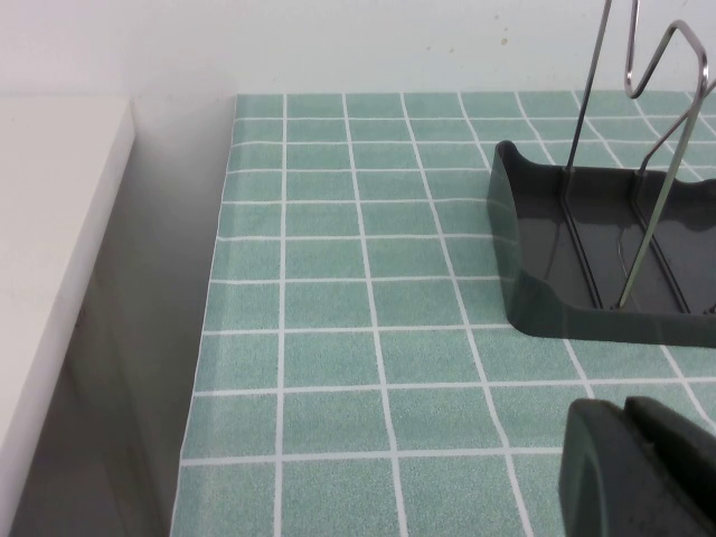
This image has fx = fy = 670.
Give the depth of the spot at (547, 149) relative to the camera. Measure in inches.
=> 21.4
Checking: how far is the spot at (590, 156) from my camera right now in inches?
=> 21.3
Estimate the real-world distance between the spot at (590, 156) and the spot at (458, 170). Measure in inches.
=> 4.5
Given the spot at (234, 258) and the spot at (458, 170), return the one closer to the camera.
=> spot at (234, 258)
Do you think the spot at (213, 34) or the spot at (99, 448) is closer to the camera?
=> spot at (213, 34)
Is the spot at (312, 64) nearer than 13 inches to the camera or not? Answer yes or no.
=> No.
